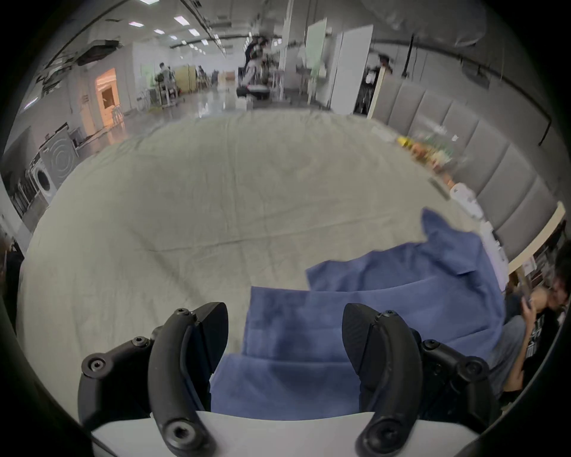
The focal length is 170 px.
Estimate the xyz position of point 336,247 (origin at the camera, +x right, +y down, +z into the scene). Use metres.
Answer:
(0.070, 0.026, 0.226)

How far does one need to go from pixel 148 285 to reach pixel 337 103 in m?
3.496

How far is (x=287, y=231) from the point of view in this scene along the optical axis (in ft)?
0.775

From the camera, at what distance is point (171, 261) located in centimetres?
18.7

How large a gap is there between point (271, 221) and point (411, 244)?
0.787 ft

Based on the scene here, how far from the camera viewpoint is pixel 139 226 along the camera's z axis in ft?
0.700

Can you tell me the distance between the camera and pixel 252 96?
277.9 cm

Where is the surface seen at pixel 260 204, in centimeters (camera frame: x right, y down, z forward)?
(-4.0, -4.0, 26.5)

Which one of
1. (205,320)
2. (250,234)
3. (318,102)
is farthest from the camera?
(318,102)

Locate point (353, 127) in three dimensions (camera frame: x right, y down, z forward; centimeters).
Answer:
(29.8, -44.7, 61.8)

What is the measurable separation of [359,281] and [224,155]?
1.227 feet

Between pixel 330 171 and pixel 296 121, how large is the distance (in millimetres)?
370

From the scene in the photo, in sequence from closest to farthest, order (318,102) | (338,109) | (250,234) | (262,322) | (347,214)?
(262,322) < (250,234) < (347,214) < (338,109) < (318,102)

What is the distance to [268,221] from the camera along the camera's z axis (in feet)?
0.802

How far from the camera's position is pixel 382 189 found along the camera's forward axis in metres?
0.332

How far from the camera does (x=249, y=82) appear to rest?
264.6cm

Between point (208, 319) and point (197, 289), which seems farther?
point (197, 289)

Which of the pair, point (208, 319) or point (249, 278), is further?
point (249, 278)

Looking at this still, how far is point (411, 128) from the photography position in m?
0.601

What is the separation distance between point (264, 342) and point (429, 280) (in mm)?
253

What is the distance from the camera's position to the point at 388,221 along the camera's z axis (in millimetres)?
271

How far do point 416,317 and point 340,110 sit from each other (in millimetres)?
3288

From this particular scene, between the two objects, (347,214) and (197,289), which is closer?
(197,289)
